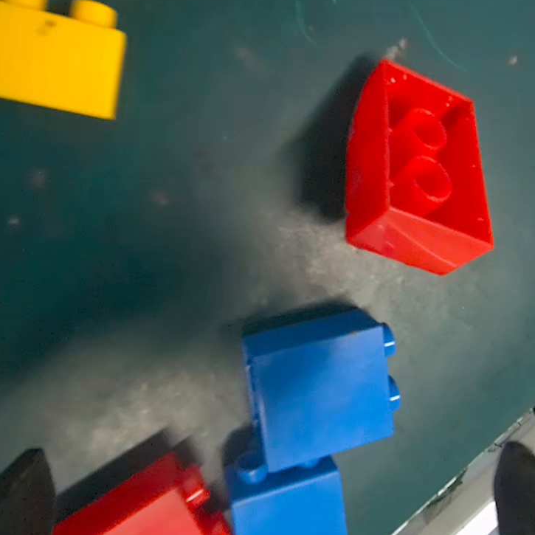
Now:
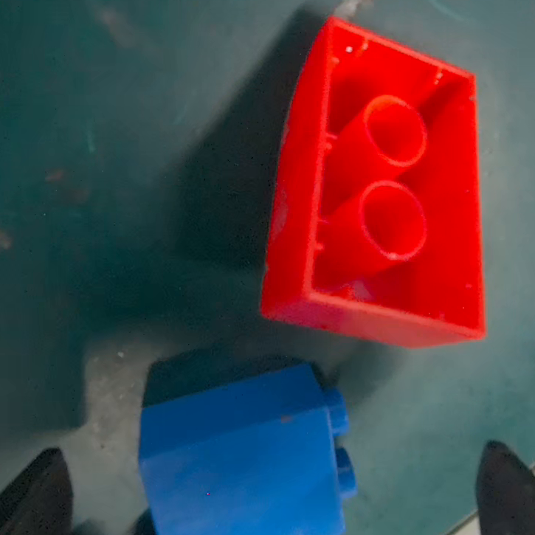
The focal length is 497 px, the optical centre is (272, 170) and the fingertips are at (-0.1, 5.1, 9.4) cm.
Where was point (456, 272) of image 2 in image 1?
[472, 210]
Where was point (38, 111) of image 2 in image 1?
[194, 110]
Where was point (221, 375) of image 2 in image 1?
[301, 315]
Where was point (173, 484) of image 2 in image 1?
[274, 382]
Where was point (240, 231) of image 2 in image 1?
[319, 200]
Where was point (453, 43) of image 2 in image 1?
[457, 82]
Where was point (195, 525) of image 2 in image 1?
[289, 415]
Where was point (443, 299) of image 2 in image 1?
[466, 224]
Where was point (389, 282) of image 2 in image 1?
[432, 214]
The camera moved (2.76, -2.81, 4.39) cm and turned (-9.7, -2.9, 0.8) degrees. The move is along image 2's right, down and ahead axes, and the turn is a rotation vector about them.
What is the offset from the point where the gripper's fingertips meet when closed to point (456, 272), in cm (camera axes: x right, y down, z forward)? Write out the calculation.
In image 1: (472, 210)
Lens distortion: small
Without the rotation = (472, 210) rotated by (9.7, 2.9, -0.8) degrees = (502, 123)
Shift in y = 123 - 272 = -149 px
Pixels from centre = 123 - 170 = -47 px
Depth = (focal length * move down - pixels from centre * move ahead) / shift = (497 * (-2.81) - (-47) * 4.39) / (-149) = (-1396.57 - (-206.33)) / (-149) = -1190.24 / (-149) = 8.0 cm
Right of the camera = (x - centre x) * depth / focal length = (456 - 272) * 8.0 / 497 = 3.0 cm
Down from the camera = (y - centre y) * depth / focal length = (272 - 170) * 8.0 / 497 = 1.6 cm
Offset = (right, down, depth) - fingertips = (3.0, 1.6, 8.0) - (-0.1, 5.1, 9.4) = (3.1, -3.5, -1.4) cm
Would the fingertips close on that exact spot? no
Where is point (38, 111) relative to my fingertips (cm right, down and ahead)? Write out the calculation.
In image 1: (194, 110)
Lens distortion: small
Without the rotation = (194, 110) rotated by (9.7, 2.9, -0.8) degrees = (216, 24)
Shift in x = 216 - 38 = 178 px
Pixels from centre = 216 - 272 = -56 px
Depth = (focal length * move right - pixels from centre * move ahead) / shift = (497 * 2.76 - (-56) * 4.39) / 178 = (1371.72 - (-245.84)) / 178 = 1617.56 / 178 = 9.1 cm
Right of the camera = (x - centre x) * depth / focal length = (38 - 272) * 9.1 / 497 = -4.3 cm
Down from the camera = (y - centre y) * depth / focal length = (111 - 170) * 9.1 / 497 = -1.1 cm
Offset = (right, down, depth) - fingertips = (-4.3, -1.1, 9.1) - (-0.1, 5.1, 9.4) = (-4.2, -6.2, -0.3) cm
Would the fingertips close on that exact spot? no
